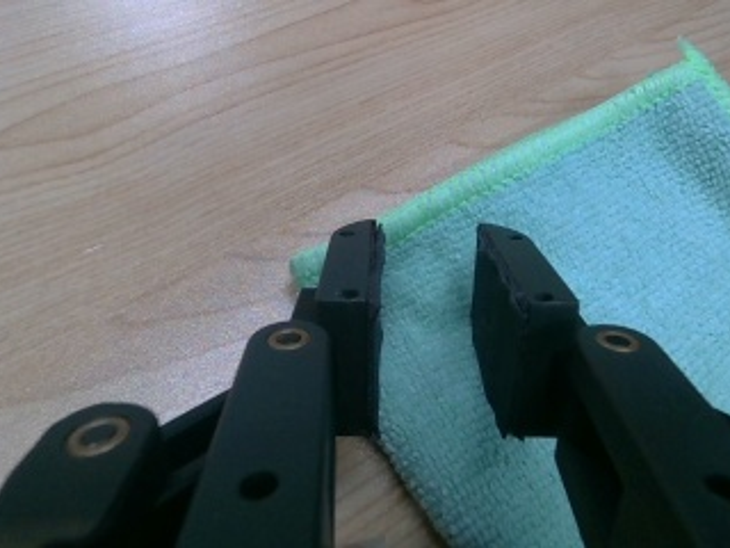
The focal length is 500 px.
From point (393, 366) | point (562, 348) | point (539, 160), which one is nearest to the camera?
point (562, 348)

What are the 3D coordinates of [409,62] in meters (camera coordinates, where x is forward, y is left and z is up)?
(0.145, -0.013, 0.062)

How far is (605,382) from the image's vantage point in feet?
0.201

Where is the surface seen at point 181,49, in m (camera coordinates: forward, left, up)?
(0.137, 0.050, 0.061)

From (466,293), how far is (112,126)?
9.5cm

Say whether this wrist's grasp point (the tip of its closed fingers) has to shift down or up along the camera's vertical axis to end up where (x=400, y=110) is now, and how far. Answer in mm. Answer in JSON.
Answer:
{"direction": "up", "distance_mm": 47}

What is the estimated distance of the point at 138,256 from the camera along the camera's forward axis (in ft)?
0.366

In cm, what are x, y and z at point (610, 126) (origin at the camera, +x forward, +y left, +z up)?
(12.6, -6.5, 3.9)

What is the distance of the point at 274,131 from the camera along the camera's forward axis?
129 millimetres

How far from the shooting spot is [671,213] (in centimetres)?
11.7

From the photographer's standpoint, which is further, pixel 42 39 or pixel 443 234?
pixel 42 39

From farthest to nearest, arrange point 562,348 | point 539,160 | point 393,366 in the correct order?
point 539,160 > point 393,366 > point 562,348

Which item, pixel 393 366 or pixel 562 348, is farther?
pixel 393 366

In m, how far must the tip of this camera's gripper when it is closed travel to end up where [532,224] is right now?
0.025

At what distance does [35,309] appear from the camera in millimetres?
105

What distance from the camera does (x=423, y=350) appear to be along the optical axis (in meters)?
0.097

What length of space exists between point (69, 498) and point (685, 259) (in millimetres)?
123

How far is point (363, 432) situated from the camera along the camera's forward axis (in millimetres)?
79

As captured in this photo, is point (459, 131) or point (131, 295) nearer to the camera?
point (131, 295)

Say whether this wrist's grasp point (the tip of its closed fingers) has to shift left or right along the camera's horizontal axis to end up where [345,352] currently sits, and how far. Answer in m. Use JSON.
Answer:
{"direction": "left", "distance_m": 0.020}

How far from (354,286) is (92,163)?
3.13 inches

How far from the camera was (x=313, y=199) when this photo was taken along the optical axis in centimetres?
12.2

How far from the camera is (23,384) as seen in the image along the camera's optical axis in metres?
0.099

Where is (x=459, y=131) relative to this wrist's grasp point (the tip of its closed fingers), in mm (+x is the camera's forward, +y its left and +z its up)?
(26, -10, 42)

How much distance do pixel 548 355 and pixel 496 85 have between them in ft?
0.327

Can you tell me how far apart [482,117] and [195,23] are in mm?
85
